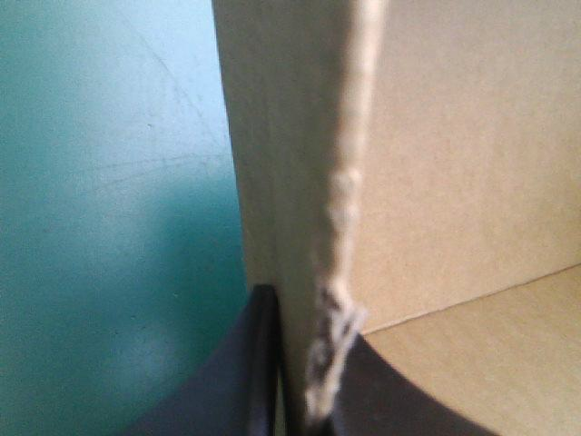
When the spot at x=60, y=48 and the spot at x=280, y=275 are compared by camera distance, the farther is the spot at x=60, y=48.
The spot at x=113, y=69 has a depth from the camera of 31.5 centimeters.
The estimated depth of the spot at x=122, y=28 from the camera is 32.0 centimeters.
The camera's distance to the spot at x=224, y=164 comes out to 33.2 centimeters.
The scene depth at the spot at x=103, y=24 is 31.6 centimeters.
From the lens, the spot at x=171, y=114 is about 32.3 centimeters away.
